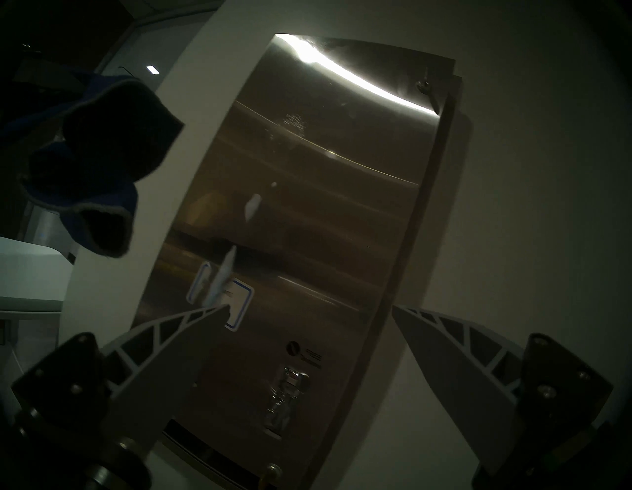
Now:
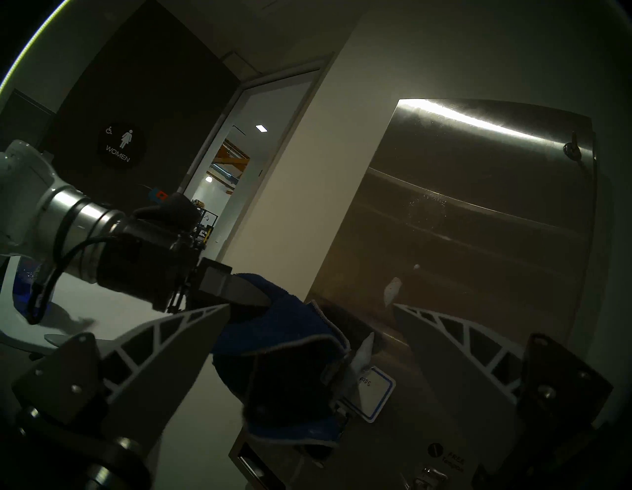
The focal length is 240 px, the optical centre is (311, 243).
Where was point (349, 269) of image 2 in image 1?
[213, 193]
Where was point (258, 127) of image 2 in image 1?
[148, 68]
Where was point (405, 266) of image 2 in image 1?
[263, 186]
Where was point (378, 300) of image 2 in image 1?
[240, 219]
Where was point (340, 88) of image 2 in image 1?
[226, 23]
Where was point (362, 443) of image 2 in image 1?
[228, 352]
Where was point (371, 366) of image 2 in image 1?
[232, 278]
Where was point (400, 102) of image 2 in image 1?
[275, 36]
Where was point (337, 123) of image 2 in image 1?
[217, 56]
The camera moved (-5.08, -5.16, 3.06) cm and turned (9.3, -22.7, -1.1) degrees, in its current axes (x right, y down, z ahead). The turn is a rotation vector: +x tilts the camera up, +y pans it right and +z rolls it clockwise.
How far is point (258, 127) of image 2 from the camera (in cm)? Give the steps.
Match in image 1: (148, 68)
Lens distortion: too large to triangulate
Depth by eye: about 302.0 cm
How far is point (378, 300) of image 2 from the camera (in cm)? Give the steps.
Match in image 1: (240, 219)
Lens distortion: small
Without the rotation = (240, 219) rotated by (-9.3, 22.7, 1.1) degrees = (338, 258)
Parallax in y = 258 - 300 = -42 px
Pixels from centre = 258 - 243 = 15 px
Depth = (focal length * move down - pixels from centre * move ahead) / parallax = (240 * (-5.16) - 15 * 3.06) / (-42) = (-1238.4 - 45.9) / (-42) = -1284.3 / (-42) = 30.6 cm
